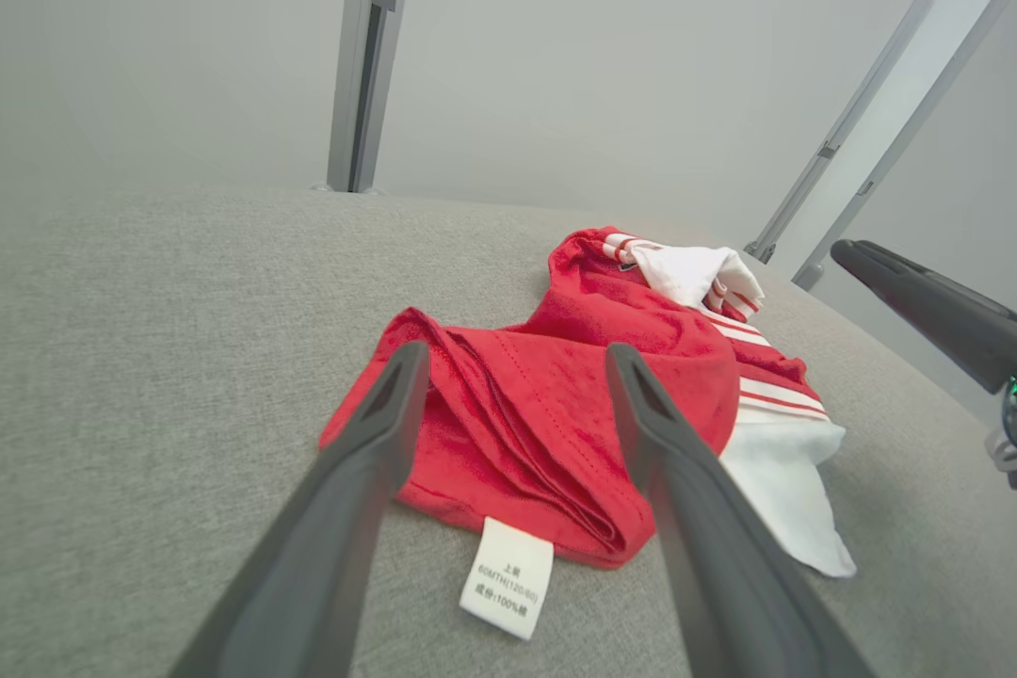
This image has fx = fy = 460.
### How wide is the label @ (506, 576) where the fingers would close on it, in centimeters? Number only.
2.6

### depth from camera for the label @ (506, 576)
Report lengths in centimeters. Number only.
14.6

